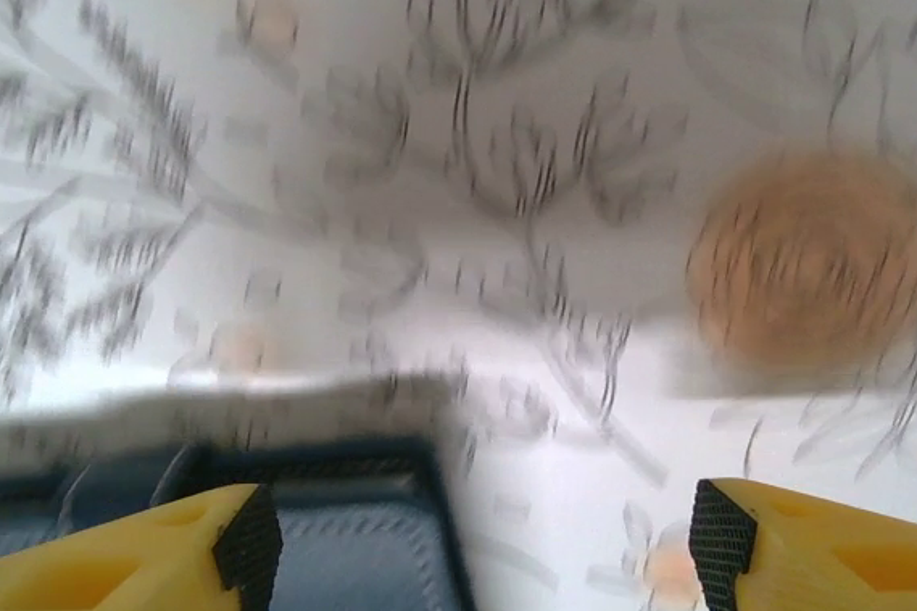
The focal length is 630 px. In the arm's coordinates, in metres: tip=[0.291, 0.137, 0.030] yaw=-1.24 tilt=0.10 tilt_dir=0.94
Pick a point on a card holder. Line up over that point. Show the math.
Card holder: at (371, 576)
Going straight down, the gripper lands at: (491, 426)
Error right in the picture ≈ -0.019 m
Error up in the picture ≈ -0.018 m
Picture right, in the arm's axes = (cos(yaw), sin(yaw)) = (cos(-1.24), sin(-1.24)) = (0.325, -0.946)
Picture up, in the arm's axes = (-sin(yaw), cos(yaw)) = (0.946, 0.325)
Move = error right × picture right + error up × picture up = -0.019 × (0.325, -0.946) + (-0.018) × (0.946, 0.325) = (-0.023, 0.012) m
New position = tip + move = (0.291, 0.137) + (-0.023, 0.012) = (0.268, 0.149) m
Length of the move = √((-0.023)² + 0.012²) = 0.026 m
Already lined up (within 0.02 m)? 0.026 ≥ 0.02, so no
